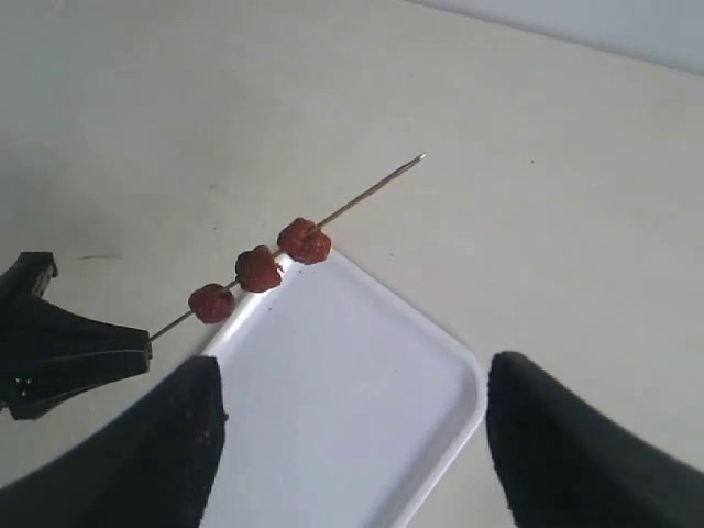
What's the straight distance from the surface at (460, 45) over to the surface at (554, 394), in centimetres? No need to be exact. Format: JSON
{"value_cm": 41}

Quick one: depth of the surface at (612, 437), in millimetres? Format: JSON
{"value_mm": 83}

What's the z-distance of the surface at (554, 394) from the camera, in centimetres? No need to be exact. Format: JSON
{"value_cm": 10}

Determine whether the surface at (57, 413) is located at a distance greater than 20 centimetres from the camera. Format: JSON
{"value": true}

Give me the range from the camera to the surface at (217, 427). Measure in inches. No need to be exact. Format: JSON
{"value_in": 5}

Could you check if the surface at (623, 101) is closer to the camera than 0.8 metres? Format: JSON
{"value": true}

